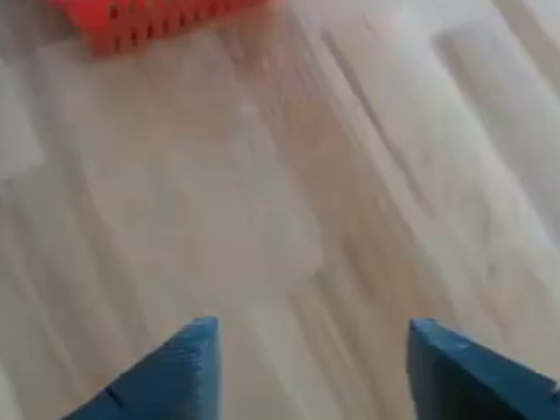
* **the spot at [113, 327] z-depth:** 21 cm
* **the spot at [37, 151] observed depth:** 22 cm
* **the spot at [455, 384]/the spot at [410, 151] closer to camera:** the spot at [455, 384]
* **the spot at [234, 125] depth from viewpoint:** 24 cm
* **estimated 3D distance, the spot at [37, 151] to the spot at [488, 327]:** 19 cm
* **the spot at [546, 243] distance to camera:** 24 cm
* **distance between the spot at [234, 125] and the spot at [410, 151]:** 8 cm
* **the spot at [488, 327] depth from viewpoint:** 23 cm
